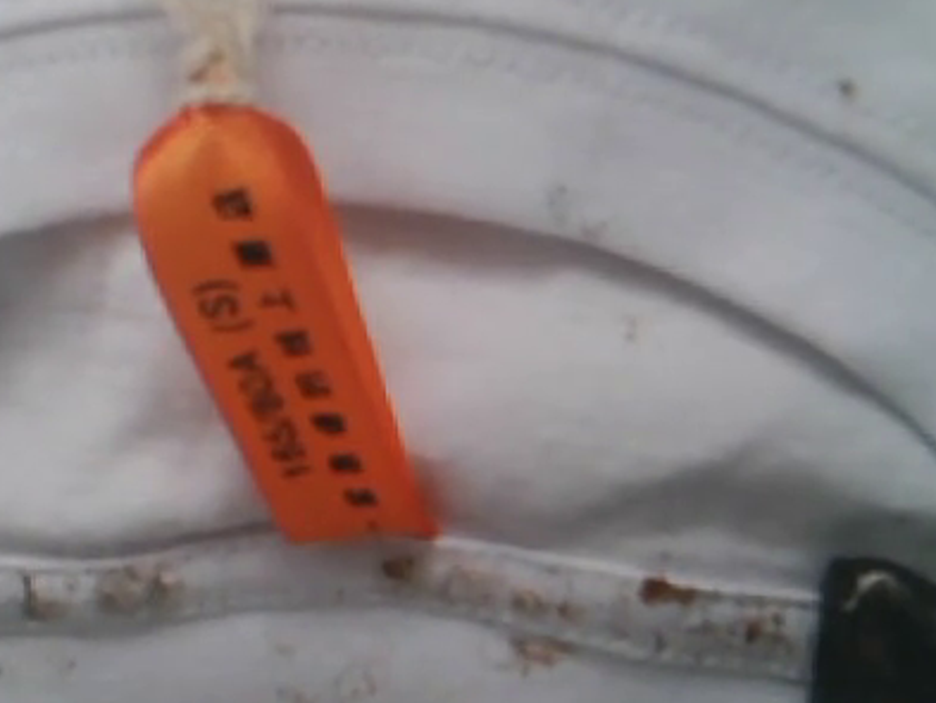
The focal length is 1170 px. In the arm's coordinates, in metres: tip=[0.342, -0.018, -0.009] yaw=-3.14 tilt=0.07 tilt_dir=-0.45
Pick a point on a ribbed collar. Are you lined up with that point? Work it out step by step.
Ribbed collar: at (372, 644)
Going straight down, the gripper lands at: (363, 609)
Error right in the image ≈ 0.001 m
Error up in the image ≈ -0.005 m
Image right, in the arm's axes = (cos(yaw), sin(yaw)) = (cos(-3.14), sin(-3.14)) = (-1.000, -0.002)
Image up, in the arm's axes = (-sin(yaw), cos(yaw)) = (0.002, -1.000)
Move = error right * image right + error up * image up = 0.001 * (-1.000, -0.002) + (-0.005) * (0.002, -1.000) = (-0.001, 0.005) m
New position = tip + move = (0.342, -0.018) + (-0.001, 0.005) = (0.341, -0.013) m
Length of the move = sqrt((-0.001)^2 + 0.005^2) = 0.005 m
Lined up (within 0.02 m)? 0.005 < 0.02, so yes
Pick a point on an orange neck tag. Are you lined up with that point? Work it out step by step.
Orange neck tag: at (279, 332)
Going straight down, the gripper lands at: (363, 609)
Error right in the image ≈ -0.007 m
Error up in the image ≈ 0.036 m
Image right, in the arm's axes = (cos(yaw), sin(yaw)) = (cos(-3.14), sin(-3.14)) = (-1.000, -0.002)
Image up, in the arm's axes = (-sin(yaw), cos(yaw)) = (0.002, -1.000)
Move = error right * image right + error up * image up = -0.007 * (-1.000, -0.002) + 0.036 * (0.002, -1.000) = (0.007, -0.036) m
New position = tip + move = (0.342, -0.018) + (0.007, -0.036) = (0.349, -0.054) m
Length of the move = sqrt(0.007^2 + (-0.036)^2) = 0.037 m
Lined up (within 0.02 m)? 0.037 >= 0.02, so no
